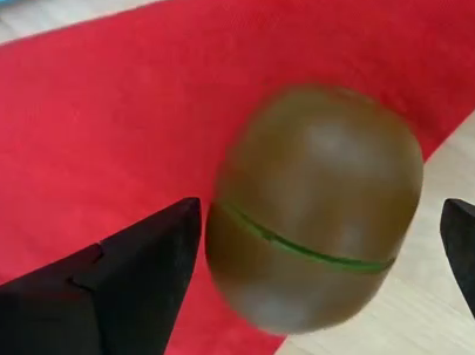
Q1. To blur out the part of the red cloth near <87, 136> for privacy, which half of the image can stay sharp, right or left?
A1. right

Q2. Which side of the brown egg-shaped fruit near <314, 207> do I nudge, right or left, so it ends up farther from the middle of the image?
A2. left

